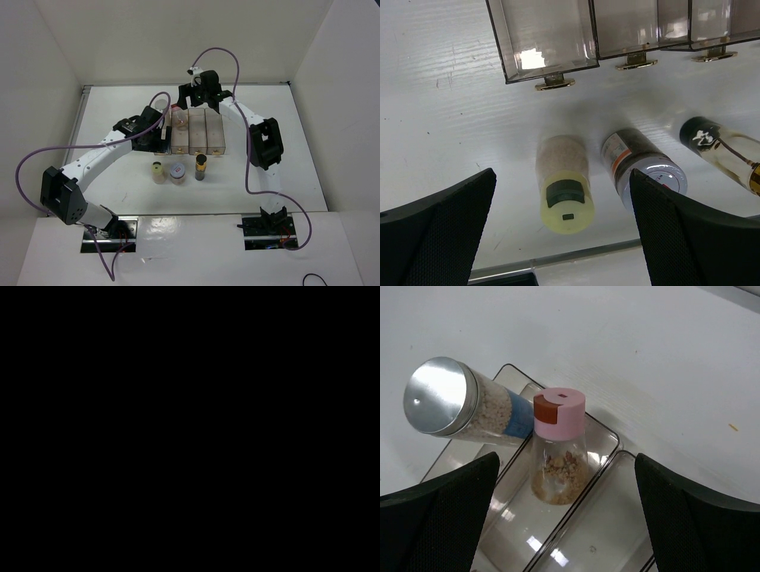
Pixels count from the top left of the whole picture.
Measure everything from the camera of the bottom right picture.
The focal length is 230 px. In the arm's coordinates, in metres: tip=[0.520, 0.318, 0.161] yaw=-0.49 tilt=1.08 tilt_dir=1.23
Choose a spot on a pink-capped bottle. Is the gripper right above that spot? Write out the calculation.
Pink-capped bottle: pixel (557, 441)
Spot straight below the gripper: (600, 463)
Offset right in the picture ≈ -0.024 m
Offset up in the picture ≈ 0.017 m
Picture right, in the arm's axes = (cos(yaw), sin(yaw)) = (cos(-0.49), sin(-0.49)) = (0.882, -0.471)
Picture up, in the arm's axes = (-sin(yaw), cos(yaw)) = (0.471, 0.882)
Move = offset right × picture right + offset up × picture up = -0.024 × (0.882, -0.471) + 0.017 × (0.471, 0.882) = (-0.013, 0.026) m
New position = tip + move = (0.520, 0.318) + (-0.013, 0.026) = (0.507, 0.344) m
Length of the move = √((-0.013)² + 0.026²) = 0.029 m
Lined up (within 0.02 m)? 0.029 ≥ 0.02, so no
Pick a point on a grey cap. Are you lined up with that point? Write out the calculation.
Grey cap: pixel (457, 405)
Spot straight below the gripper: (600, 463)
Offset right in the picture ≈ -0.074 m
Offset up in the picture ≈ 0.034 m
Picture right, in the arm's axes = (cos(yaw), sin(yaw)) = (cos(-0.49), sin(-0.49)) = (0.882, -0.471)
Picture up, in the arm's axes = (-sin(yaw), cos(yaw)) = (0.471, 0.882)
Move = offset right × picture right + offset up × picture up = -0.074 × (0.882, -0.471) + 0.034 × (0.471, 0.882) = (-0.049, 0.065) m
New position = tip + move = (0.520, 0.318) + (-0.049, 0.065) = (0.471, 0.383) m
Length of the move = √((-0.049)² + 0.065²) = 0.081 m
Lined up (within 0.02 m)? 0.081 ≥ 0.02, so no
